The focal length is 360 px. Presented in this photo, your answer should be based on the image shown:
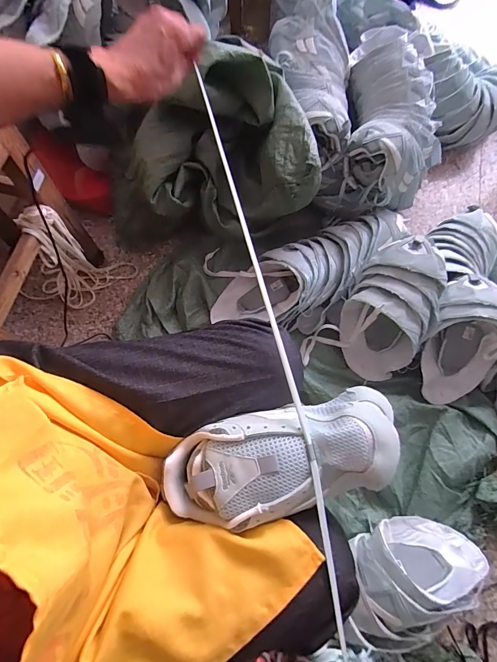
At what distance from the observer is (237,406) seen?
394 millimetres

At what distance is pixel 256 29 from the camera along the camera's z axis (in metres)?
1.279

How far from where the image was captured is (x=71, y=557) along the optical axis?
0.677ft

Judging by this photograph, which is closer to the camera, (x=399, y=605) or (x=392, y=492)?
(x=399, y=605)

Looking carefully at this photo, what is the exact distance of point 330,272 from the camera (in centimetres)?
79.2

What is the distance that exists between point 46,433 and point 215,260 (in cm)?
70.6

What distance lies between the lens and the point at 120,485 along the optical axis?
1.141ft

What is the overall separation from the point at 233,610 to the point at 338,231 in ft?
2.379

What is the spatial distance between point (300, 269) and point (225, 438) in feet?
1.579

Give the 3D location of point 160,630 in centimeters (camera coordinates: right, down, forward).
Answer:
(-7.4, 25.1, 29.9)

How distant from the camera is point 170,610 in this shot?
0.307 m

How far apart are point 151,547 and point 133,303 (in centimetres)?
61.4

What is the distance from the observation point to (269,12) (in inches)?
47.71

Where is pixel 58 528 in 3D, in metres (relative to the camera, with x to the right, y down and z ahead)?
(-0.114, 0.118, 0.214)

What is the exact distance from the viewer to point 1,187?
2.292 ft

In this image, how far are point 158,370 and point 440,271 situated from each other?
0.572 metres

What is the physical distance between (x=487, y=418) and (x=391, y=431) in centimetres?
55.0

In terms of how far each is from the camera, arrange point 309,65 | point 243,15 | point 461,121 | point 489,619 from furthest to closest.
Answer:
point 243,15
point 461,121
point 309,65
point 489,619

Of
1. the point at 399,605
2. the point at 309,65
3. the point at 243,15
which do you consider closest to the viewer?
the point at 399,605

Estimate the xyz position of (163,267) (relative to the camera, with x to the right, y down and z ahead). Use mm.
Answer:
(-218, -163, 912)

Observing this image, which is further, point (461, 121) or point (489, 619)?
point (461, 121)

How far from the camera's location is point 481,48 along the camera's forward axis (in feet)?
4.552

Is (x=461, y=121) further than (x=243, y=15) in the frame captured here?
No
